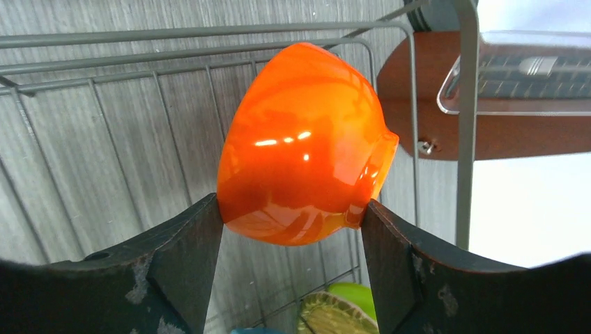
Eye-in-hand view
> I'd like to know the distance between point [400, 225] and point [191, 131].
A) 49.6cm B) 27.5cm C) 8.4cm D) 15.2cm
D
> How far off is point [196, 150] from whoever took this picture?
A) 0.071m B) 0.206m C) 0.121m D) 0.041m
B
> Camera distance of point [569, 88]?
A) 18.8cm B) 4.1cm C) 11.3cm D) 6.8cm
A
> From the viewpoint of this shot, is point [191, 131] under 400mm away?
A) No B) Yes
B
